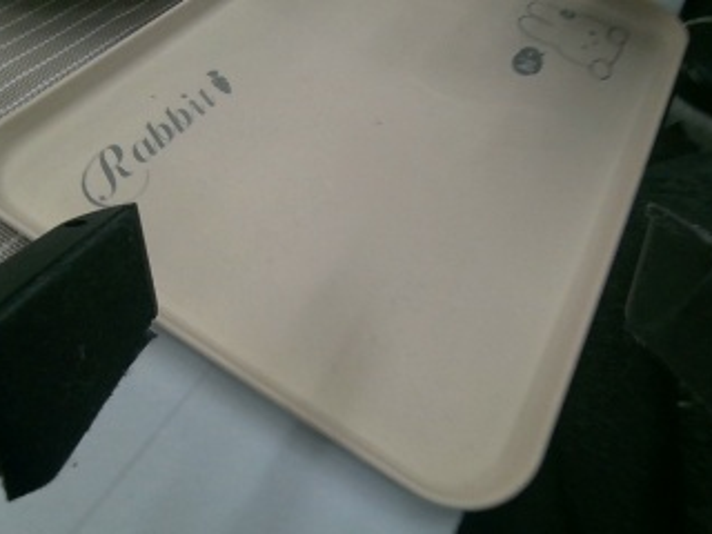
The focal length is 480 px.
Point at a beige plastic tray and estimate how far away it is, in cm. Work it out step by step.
Location: (372, 154)
Opposite edges: (60, 83), (604, 273)
Size in the image = √((604 - 60)² + (273 - 83)²) = 576 px
True size ≈ 27.4 cm
Depth = focal length · true size / size in the image = 480 · 27.4 / 576 = 22.8 cm
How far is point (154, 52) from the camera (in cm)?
26.2
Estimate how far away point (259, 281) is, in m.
0.204
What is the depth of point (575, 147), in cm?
27.3
